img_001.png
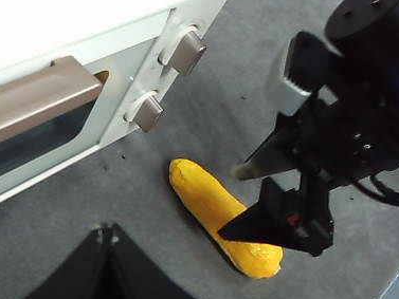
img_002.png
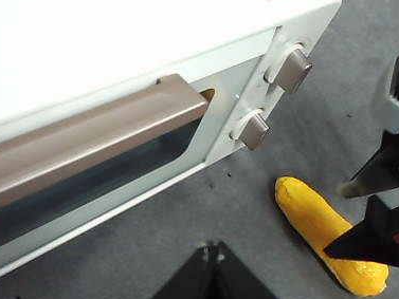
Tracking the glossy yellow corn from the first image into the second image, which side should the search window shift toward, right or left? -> right
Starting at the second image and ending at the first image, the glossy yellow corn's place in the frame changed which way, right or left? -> left
